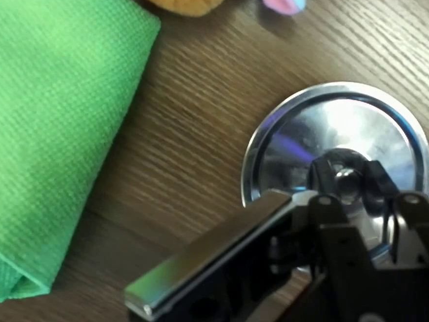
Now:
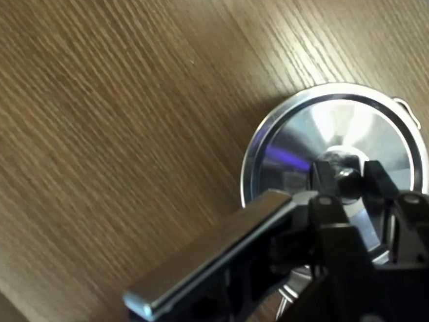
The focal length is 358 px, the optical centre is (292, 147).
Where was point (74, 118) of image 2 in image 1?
hidden
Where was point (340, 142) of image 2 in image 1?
moved
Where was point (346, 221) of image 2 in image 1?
on the gripper
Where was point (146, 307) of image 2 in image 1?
on the gripper
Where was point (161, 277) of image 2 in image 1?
on the gripper
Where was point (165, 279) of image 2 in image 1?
on the gripper
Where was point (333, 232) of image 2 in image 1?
on the gripper
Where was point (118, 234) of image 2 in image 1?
out of view
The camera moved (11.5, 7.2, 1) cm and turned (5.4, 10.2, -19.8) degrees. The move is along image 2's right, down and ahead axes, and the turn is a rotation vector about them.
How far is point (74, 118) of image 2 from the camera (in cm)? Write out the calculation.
In image 1: hidden, so can't triangulate
Estimated depth ≈ 18.4 cm
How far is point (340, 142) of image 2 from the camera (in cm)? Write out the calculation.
In image 1: it moved, so can't triangulate
Estimated depth ≈ 18.3 cm
